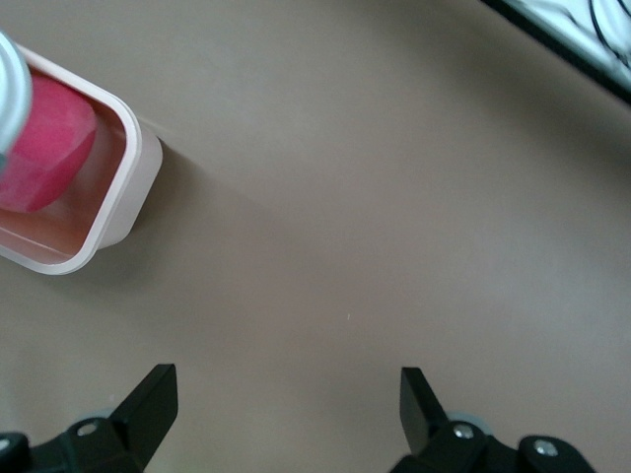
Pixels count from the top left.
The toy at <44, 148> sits 435 mm from the camera.
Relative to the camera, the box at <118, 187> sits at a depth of 445 mm.
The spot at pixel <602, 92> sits 579 mm from the camera.
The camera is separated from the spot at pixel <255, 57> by 579 mm.
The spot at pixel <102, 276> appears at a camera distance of 605 mm.
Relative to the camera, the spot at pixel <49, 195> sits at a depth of 488 mm.
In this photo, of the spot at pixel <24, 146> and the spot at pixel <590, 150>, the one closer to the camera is the spot at pixel <24, 146>.
